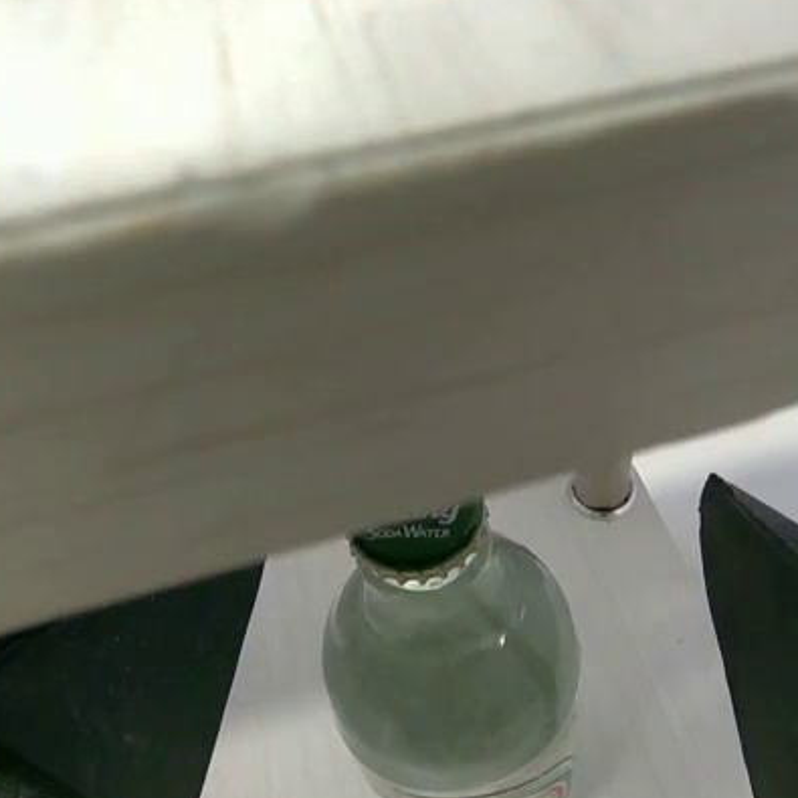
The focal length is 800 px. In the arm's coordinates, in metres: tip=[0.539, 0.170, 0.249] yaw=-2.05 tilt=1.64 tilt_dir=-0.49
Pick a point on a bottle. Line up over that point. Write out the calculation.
Bottle: pixel (453, 651)
Going straight down, the gripper lands at: (490, 558)
Offset right in the image ≈ -0.011 m
Offset up in the image ≈ -0.009 m
Image right, in the arm's axes = (cos(yaw), sin(yaw)) = (cos(-2.05), sin(-2.05)) = (-0.461, -0.887)
Image up, in the arm's axes = (-sin(yaw), cos(yaw)) = (0.887, -0.461)
Move = offset right × image right + offset up × image up = -0.011 × (-0.461, -0.887) + (-0.009) × (0.887, -0.461) = (-0.003, 0.014) m
Goal = tip + move = (0.539, 0.170) + (-0.003, 0.014) = (0.536, 0.184) m
Distance to move = √((-0.003)² + 0.014²) = 0.014 m
Lined up already (within 0.02 m)? 0.014 < 0.02, so yes
